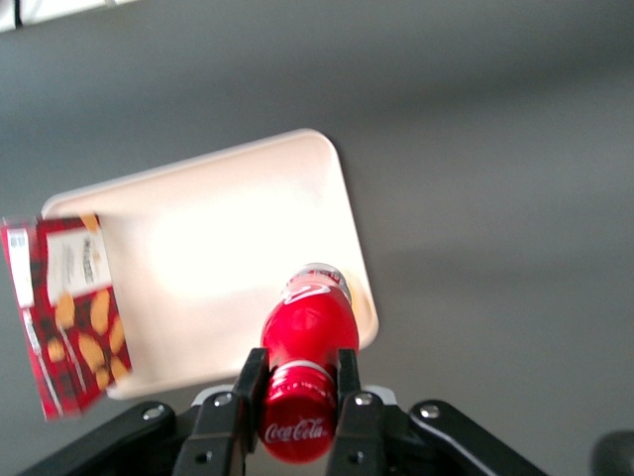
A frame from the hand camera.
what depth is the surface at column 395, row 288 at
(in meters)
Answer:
~0.46 meters
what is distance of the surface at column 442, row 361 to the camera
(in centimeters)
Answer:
~47 centimeters
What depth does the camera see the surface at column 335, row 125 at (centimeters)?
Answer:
~44 centimeters
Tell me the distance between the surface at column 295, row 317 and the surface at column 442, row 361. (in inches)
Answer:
~15 inches
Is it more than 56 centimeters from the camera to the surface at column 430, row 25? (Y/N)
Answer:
N
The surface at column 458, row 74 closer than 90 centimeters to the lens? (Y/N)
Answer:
Y
